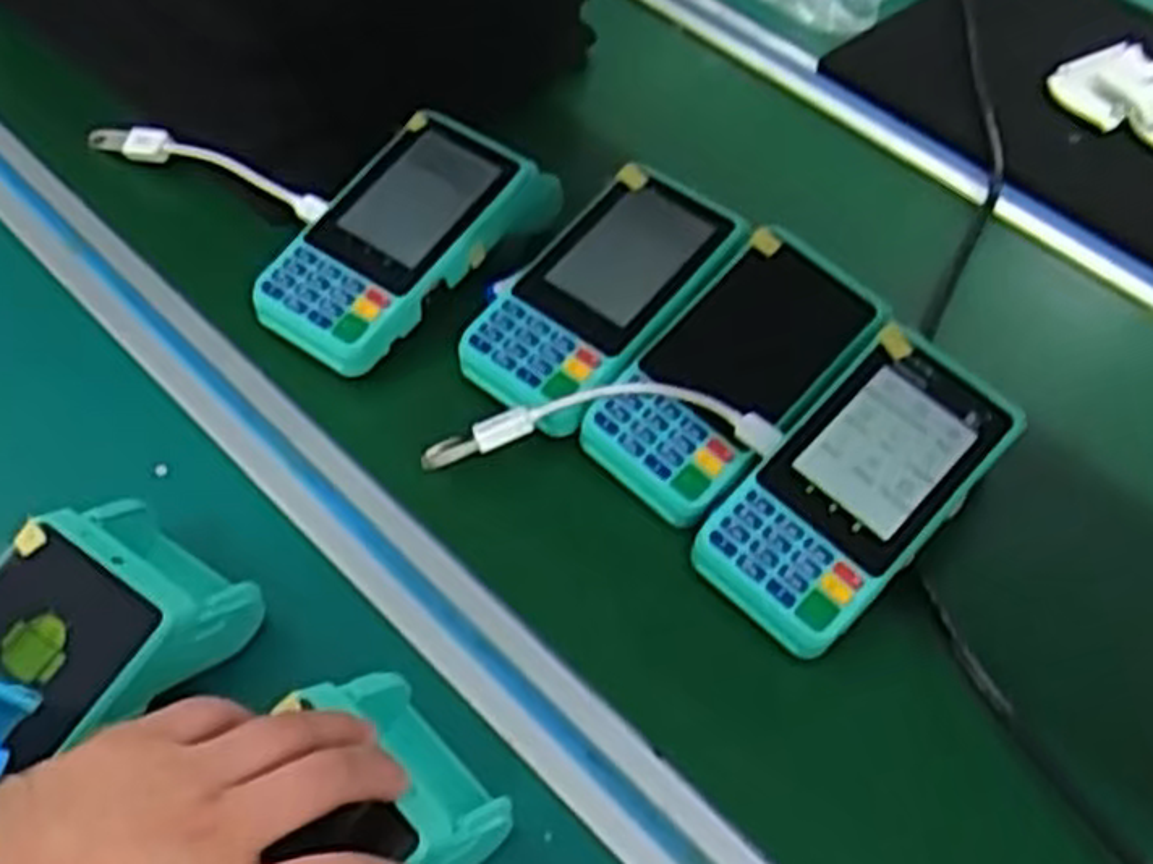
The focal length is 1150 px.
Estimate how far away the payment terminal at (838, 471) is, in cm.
50.9
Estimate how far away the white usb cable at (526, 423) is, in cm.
54.4
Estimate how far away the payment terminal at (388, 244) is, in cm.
60.5
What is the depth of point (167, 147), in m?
0.635
